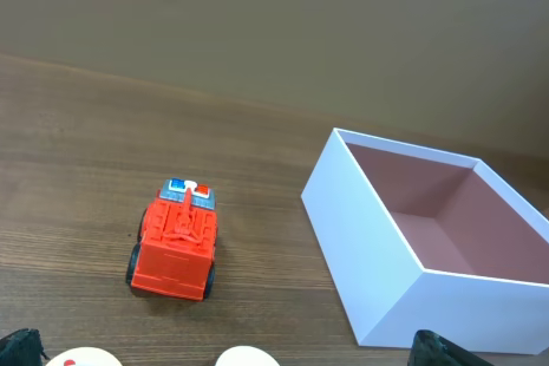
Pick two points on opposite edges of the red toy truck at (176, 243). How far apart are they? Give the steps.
Physical span ≈ 8.3 cm
Endpoints: (165, 294), (191, 181)
Span in pixels = √((191 - 165)² + (294 - 181)²) = 116 px
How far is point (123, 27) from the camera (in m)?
0.539
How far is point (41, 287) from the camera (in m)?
0.270
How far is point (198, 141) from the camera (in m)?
0.485
